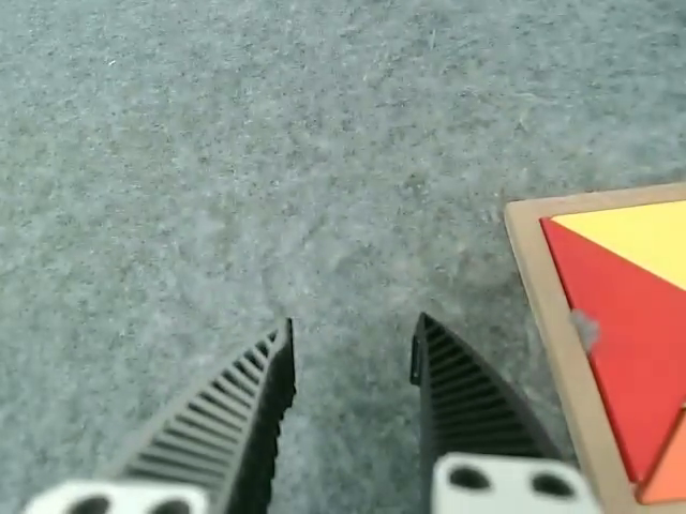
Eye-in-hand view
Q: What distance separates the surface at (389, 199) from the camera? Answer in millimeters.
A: Approximately 196 mm
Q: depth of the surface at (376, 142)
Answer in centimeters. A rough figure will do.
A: Approximately 21 cm
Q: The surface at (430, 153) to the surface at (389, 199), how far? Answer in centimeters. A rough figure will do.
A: Approximately 3 cm
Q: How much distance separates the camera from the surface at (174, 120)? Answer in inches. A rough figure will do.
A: Approximately 9 in
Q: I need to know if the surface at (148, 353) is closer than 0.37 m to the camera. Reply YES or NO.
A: YES
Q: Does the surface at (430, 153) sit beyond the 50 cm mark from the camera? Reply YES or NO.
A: NO
